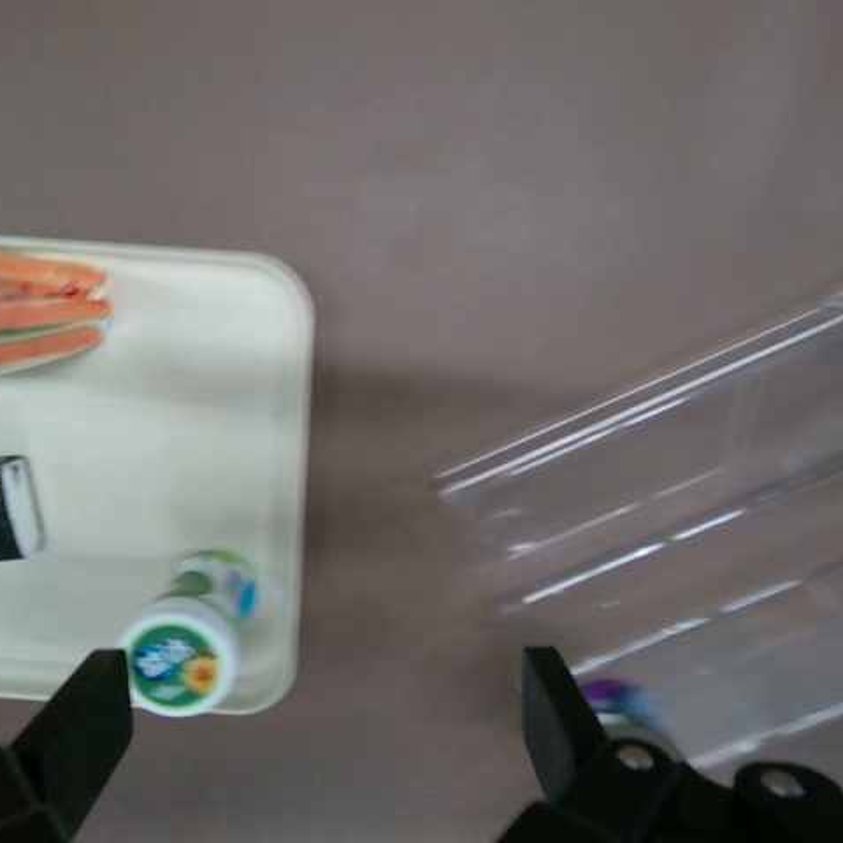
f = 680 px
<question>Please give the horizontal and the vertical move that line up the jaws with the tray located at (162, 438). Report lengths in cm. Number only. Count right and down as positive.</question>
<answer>[-11.2, -1.5]</answer>
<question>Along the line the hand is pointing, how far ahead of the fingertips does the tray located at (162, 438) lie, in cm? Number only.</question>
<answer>23.1</answer>
